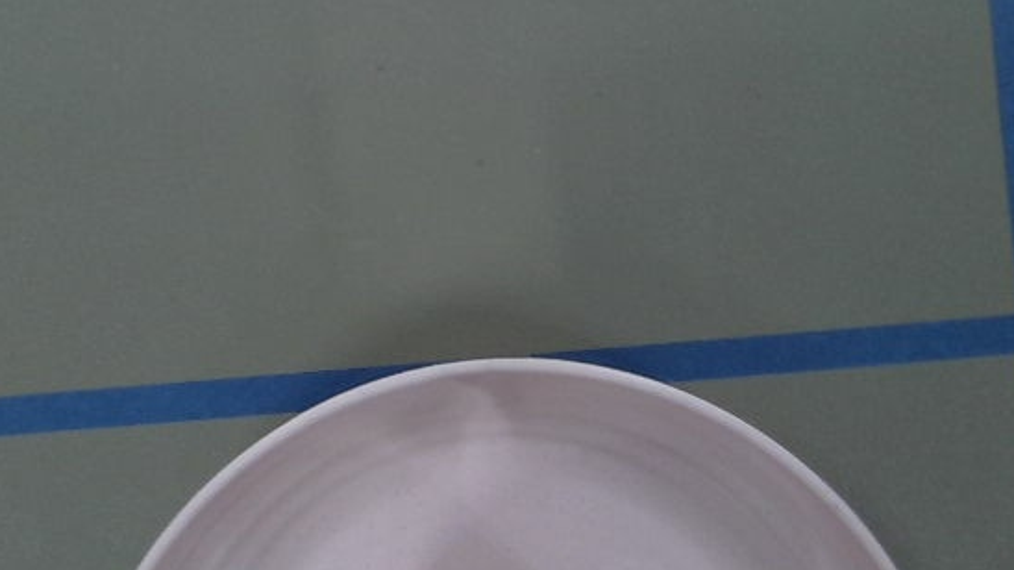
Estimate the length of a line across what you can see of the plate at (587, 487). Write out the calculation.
Real size ≈ 15.2 cm
Edge pixels: (174, 518), (857, 518)
Apparent size = 857 − 174 = 683 px
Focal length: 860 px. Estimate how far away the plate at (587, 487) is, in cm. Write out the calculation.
Distance from the camera = focal length × real size / apparent size = 860 × 15.2 / 683 = 19.1 cm
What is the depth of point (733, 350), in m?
0.218
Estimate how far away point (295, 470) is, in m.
0.200
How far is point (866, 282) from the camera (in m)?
0.218
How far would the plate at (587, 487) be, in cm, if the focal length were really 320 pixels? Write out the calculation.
Distance from the camera = focal length × real size / apparent size = 320 × 15.2 / 683 = 7.1 cm
